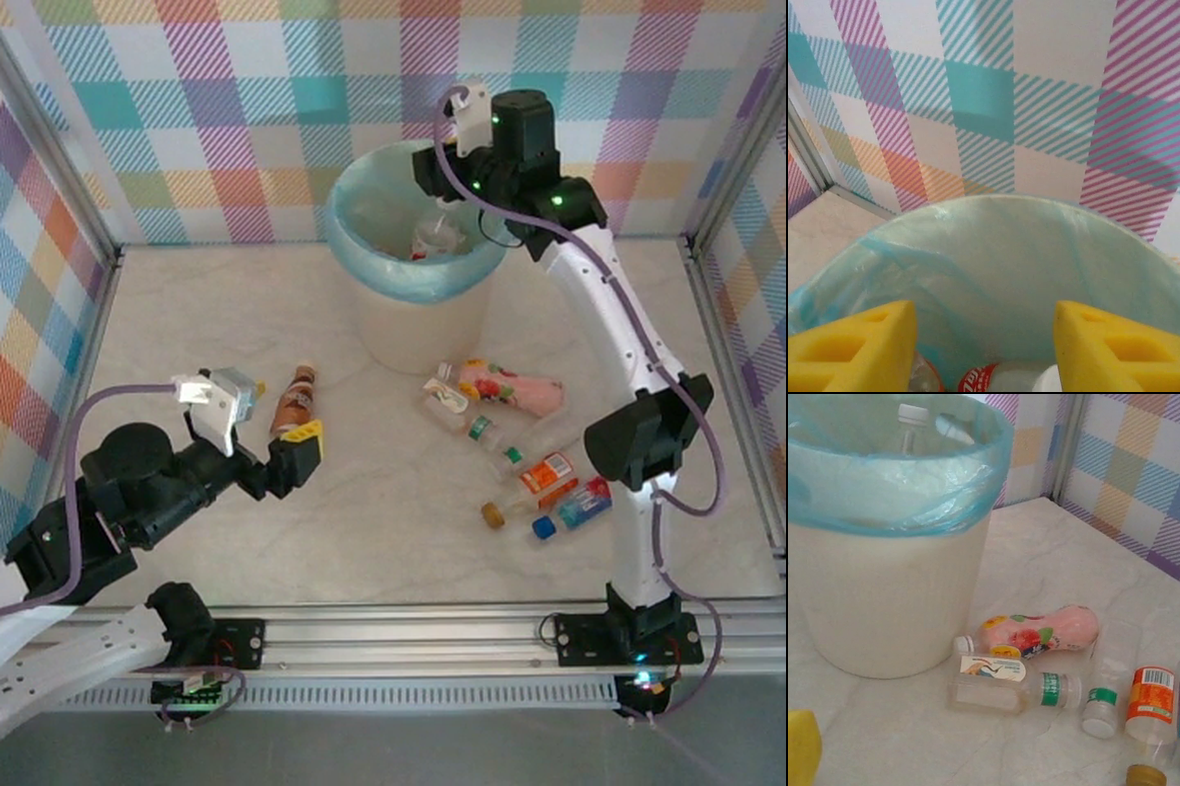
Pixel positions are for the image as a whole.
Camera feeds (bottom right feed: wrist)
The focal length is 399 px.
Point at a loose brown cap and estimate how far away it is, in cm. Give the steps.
Position in the image: (1147, 781)
Edges: (1126, 780), (1164, 785)
Size in the image = sqrt((1164 - 1126)**2 + (785 - 780)**2) = 38 px
Real size ~ 3.8 cm
Distance = focal length * real size / size in the image = 399 * 3.8 / 38 = 39.9 cm
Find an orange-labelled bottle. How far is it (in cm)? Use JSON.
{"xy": [1150, 699], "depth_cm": 46.7}
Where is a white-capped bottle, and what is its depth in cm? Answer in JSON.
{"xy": [911, 424], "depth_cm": 52.7}
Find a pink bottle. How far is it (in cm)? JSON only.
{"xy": [1043, 630], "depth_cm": 53.4}
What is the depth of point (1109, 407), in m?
0.867
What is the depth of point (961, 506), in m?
0.362
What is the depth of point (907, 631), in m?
0.452
